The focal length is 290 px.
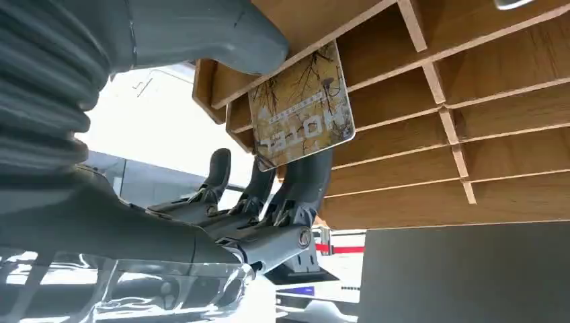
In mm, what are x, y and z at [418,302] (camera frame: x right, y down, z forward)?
(110, 115, 240)

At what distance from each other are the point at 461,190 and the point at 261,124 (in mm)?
126

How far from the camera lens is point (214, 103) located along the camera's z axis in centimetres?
14.5

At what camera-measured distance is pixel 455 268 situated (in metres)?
0.24

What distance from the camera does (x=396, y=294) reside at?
25.3cm

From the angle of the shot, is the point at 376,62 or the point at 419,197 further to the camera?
the point at 419,197

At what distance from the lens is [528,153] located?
13.6cm

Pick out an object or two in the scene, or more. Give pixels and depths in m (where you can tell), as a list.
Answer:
- wooden rack (484, 108)
- yellow-brown patterned hotel card (302, 108): 0.126 m

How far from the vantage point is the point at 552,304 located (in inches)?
7.68

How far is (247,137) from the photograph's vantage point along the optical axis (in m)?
0.16

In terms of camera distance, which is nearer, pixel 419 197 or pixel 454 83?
pixel 454 83

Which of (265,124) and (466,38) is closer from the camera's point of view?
(466,38)

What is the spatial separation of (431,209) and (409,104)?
8.4 cm

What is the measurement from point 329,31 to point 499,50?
6.8 centimetres

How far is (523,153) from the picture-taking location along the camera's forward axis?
137 mm

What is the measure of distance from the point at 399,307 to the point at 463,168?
0.523ft

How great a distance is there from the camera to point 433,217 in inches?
7.01

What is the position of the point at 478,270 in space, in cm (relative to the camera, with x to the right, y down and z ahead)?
(15.2, 8.5, 22.7)
